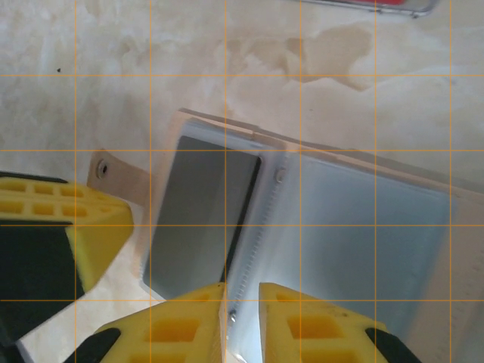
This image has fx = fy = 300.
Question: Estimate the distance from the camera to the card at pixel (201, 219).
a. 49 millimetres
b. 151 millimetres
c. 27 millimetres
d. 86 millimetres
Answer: b. 151 millimetres

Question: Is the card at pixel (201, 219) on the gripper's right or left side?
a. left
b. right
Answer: a. left

